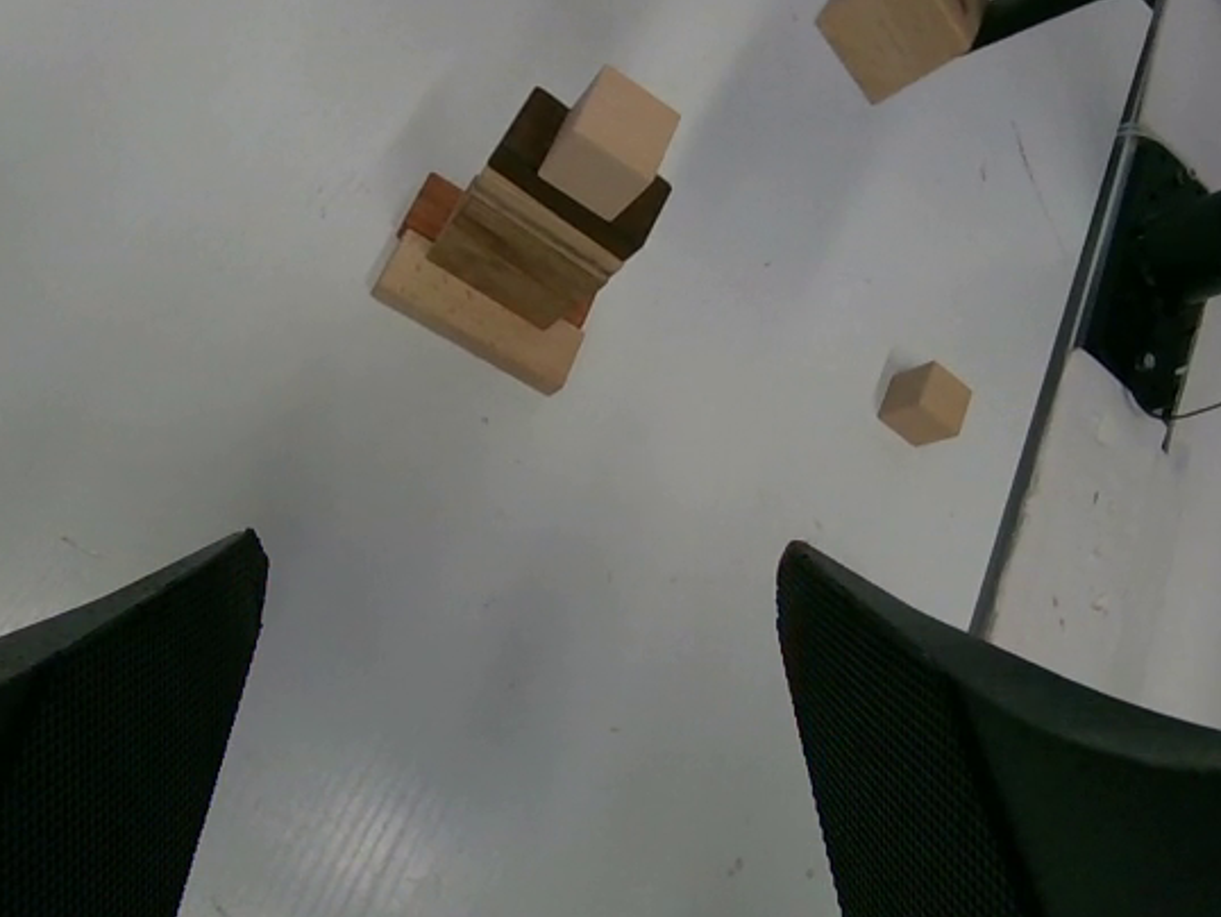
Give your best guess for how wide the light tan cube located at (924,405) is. 1.6 in
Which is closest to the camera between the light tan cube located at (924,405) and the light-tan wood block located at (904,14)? The light-tan wood block
